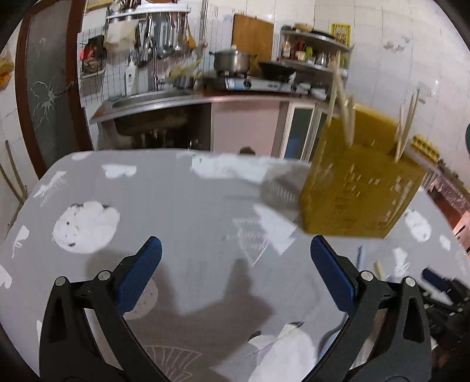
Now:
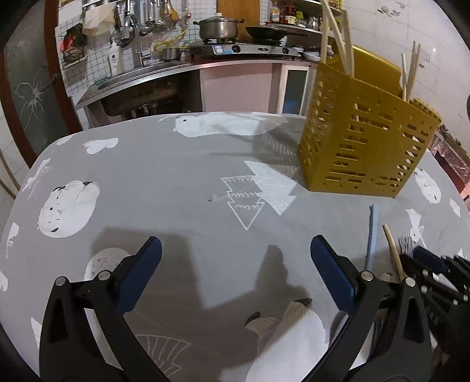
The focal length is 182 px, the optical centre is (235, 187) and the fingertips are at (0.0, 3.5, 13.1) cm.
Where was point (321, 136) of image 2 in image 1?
[321, 188]
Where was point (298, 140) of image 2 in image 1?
[300, 188]
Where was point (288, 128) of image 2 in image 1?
[292, 176]
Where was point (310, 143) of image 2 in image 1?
[310, 193]
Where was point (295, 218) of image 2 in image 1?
[294, 256]
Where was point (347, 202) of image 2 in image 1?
[339, 244]
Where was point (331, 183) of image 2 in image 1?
[326, 227]
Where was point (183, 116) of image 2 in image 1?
[199, 154]
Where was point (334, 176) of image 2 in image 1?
[330, 221]
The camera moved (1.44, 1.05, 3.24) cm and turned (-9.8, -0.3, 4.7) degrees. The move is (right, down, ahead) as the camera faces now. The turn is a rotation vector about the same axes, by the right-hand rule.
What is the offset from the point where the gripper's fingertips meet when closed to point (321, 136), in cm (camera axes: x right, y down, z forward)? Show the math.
In image 1: (321, 188)
Lens distortion: too large to triangulate
Depth by eye ≈ 15.9 cm
Right of the camera ≈ 8.5 cm
Down from the camera ≈ -5.0 cm
Offset = (right, down, depth) − fingertips = (8.5, -5.0, 15.9) − (0.0, 3.5, 13.1) = (8.5, -8.5, 2.8) cm
If I closed now, would that point be between the fingertips? no
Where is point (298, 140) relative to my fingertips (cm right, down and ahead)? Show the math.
In image 1: (300, 188)
Lens distortion: too large to triangulate
Depth by eye ≈ 24.8 cm
Right of the camera ≈ 9.3 cm
Down from the camera ≈ -6.8 cm
Offset = (right, down, depth) − fingertips = (9.3, -6.8, 24.8) − (0.0, 3.5, 13.1) = (9.3, -10.3, 11.7) cm
If I closed now, would that point be between the fingertips? no
